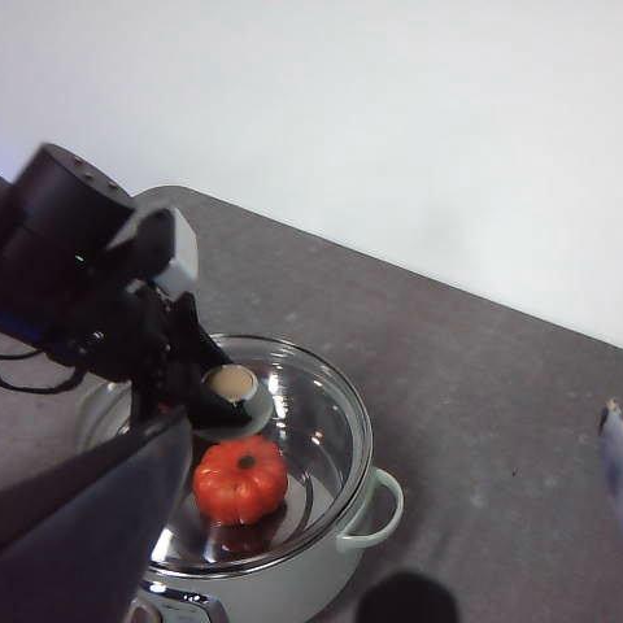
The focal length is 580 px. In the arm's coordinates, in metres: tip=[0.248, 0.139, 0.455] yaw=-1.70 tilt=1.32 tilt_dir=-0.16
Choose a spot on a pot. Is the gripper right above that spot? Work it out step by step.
Pot: pixel (296, 584)
Spot straight below the gripper: below the picture
Gap right in the picture ~ -0.030 m
Gap up in the picture ~ 0.147 m
Picture right, in the arm's axes = (cos(yaw), sin(yaw)) = (cos(-1.70), sin(-1.70)) = (-0.129, -0.992)
Picture up, in the arm's axes = (-sin(yaw), cos(yaw)) = (0.992, -0.129)
Move = gap right * picture right + gap up * picture up = -0.030 * (-0.129, -0.992) + 0.147 * (0.992, -0.129) = (0.150, 0.011) m
Target = tip + move = (0.248, 0.139) + (0.150, 0.011) = (0.398, 0.150) m
Length of the move = sqrt(0.150**2 + 0.011**2) = 0.150 m
Lined up (within 0.02 m)? 0.150 >= 0.02, so no
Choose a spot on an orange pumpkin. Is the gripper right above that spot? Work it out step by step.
Orange pumpkin: pixel (240, 476)
Spot straight below the gripper: below the picture
Gap right in the picture ~ -0.091 m
Gap up in the picture ~ 0.232 m
Picture right, in the arm's axes = (cos(yaw), sin(yaw)) = (cos(-1.70), sin(-1.70)) = (-0.129, -0.992)
Picture up, in the arm's axes = (-sin(yaw), cos(yaw)) = (0.992, -0.129)
Move = gap right * picture right + gap up * picture up = -0.091 * (-0.129, -0.992) + 0.232 * (0.992, -0.129) = (0.242, 0.060) m
Target = tip + move = (0.248, 0.139) + (0.242, 0.060) = (0.490, 0.199) m
Length of the move = sqrt(0.242**2 + 0.060**2) = 0.249 m
Lined up (within 0.02 m)? 0.249 >= 0.02, so no
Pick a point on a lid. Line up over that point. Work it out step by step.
Lid: pixel (322, 417)
Spot straight below the gripper: below the picture
Gap right in the picture ~ -0.029 m
Gap up in the picture ~ 0.307 m
Picture right, in the arm's axes = (cos(yaw), sin(yaw)) = (cos(-1.70), sin(-1.70)) = (-0.129, -0.992)
Picture up, in the arm's axes = (-sin(yaw), cos(yaw)) = (0.992, -0.129)
Move = gap right * picture right + gap up * picture up = -0.029 * (-0.129, -0.992) + 0.307 * (0.992, -0.129) = (0.308, -0.011) m
Target = tip + move = (0.248, 0.139) + (0.308, -0.011) = (0.556, 0.128) m
Length of the move = sqrt(0.308**2 + (-0.011)**2) = 0.308 m
Lined up to begin with (within 0.02 m)? 0.308 >= 0.02, so no
